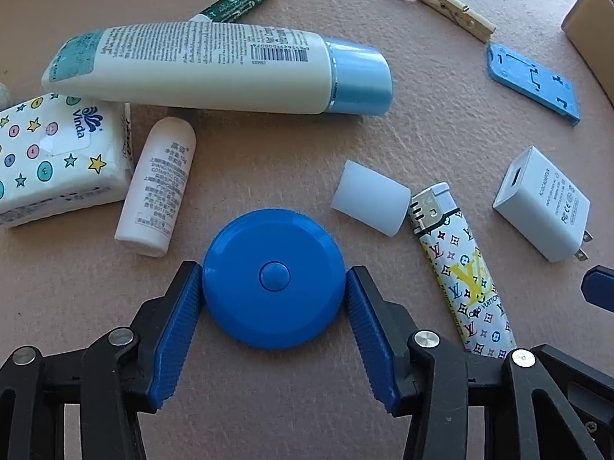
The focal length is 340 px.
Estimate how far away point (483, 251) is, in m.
0.130
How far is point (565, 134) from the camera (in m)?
0.160
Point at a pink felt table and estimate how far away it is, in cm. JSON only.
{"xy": [273, 442], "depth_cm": 9.8}
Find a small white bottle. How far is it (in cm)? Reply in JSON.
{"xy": [158, 202], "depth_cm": 11.7}
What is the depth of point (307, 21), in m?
0.184
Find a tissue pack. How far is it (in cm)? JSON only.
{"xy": [50, 157], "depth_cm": 11.1}
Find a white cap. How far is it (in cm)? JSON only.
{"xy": [371, 197], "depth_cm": 12.7}
